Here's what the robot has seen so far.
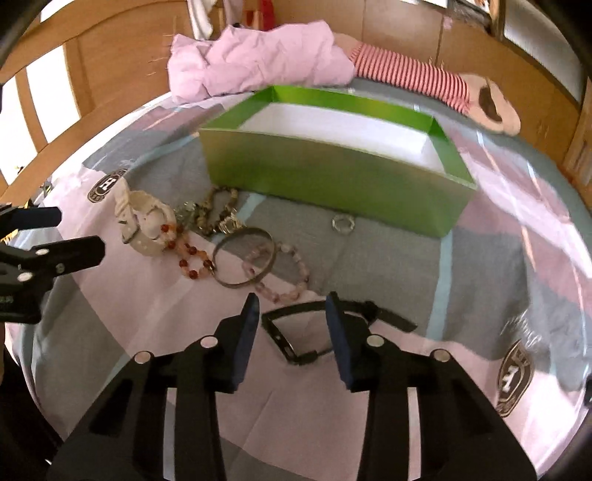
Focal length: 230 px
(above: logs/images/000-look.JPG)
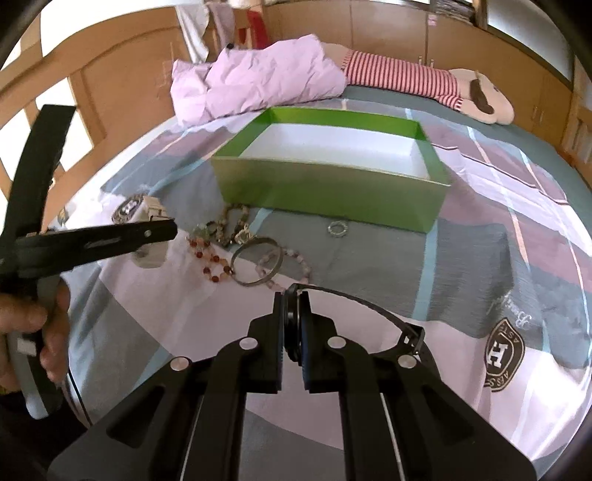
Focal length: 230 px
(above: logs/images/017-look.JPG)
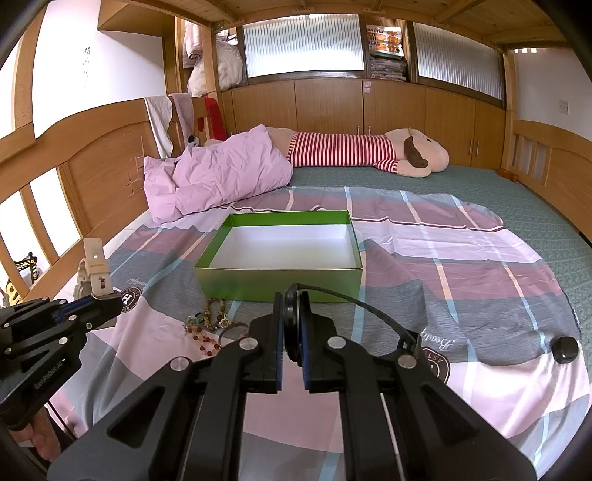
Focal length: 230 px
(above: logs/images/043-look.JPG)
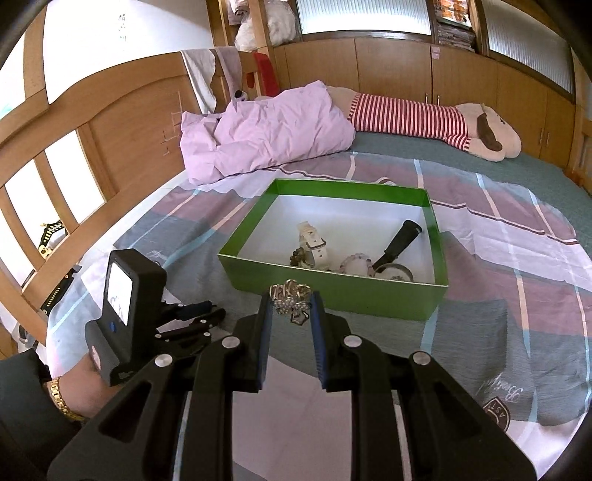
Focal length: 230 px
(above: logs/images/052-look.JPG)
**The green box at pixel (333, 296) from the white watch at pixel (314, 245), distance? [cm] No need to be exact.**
7

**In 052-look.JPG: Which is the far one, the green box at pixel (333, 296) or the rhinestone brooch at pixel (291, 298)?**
green box

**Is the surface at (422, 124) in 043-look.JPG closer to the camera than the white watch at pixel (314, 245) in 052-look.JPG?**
no

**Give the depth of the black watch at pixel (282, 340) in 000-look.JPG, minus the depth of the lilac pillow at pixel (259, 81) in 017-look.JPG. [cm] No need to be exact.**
-37

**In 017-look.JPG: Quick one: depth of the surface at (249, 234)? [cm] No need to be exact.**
26

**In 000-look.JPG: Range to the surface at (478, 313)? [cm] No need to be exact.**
15

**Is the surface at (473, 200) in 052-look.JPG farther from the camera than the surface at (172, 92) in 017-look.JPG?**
no

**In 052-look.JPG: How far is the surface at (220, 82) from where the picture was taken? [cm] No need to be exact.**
73

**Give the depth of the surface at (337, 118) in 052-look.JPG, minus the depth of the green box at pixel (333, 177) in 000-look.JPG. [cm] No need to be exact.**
44

